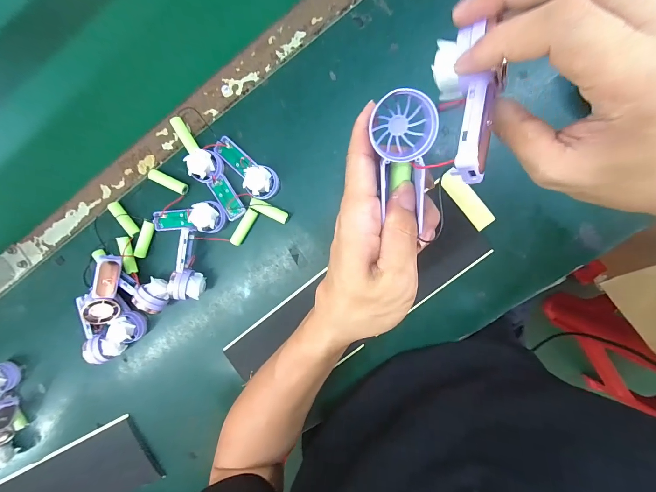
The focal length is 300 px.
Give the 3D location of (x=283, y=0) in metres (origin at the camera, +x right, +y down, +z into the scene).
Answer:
(-0.071, -0.390, 0.473)

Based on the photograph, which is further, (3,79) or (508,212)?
(3,79)

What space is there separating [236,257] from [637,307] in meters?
0.496

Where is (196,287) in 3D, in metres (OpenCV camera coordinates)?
(-0.168, 0.053, 0.380)

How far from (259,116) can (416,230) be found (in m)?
0.274

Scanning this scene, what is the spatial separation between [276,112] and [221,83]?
79 millimetres

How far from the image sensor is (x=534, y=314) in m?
1.050

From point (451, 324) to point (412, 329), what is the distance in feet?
0.152

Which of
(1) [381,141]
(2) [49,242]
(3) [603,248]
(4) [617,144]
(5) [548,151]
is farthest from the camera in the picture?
(2) [49,242]

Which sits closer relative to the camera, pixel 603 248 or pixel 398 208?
pixel 398 208

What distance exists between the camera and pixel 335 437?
0.291m

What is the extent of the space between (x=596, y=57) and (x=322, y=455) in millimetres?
328

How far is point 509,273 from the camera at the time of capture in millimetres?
345

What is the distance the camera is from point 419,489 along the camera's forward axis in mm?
227

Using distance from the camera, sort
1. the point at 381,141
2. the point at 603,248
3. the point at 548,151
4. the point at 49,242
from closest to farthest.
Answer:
the point at 548,151, the point at 381,141, the point at 603,248, the point at 49,242

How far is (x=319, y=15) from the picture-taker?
347 millimetres

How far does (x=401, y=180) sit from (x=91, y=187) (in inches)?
16.75

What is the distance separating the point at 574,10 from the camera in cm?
11.3

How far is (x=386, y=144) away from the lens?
0.204 m

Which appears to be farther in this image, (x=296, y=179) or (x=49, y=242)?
(x=49, y=242)

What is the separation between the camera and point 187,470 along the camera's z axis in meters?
0.446

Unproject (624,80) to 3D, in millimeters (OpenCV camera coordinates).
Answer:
(115, -64, 115)

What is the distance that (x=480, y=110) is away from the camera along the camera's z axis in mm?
149
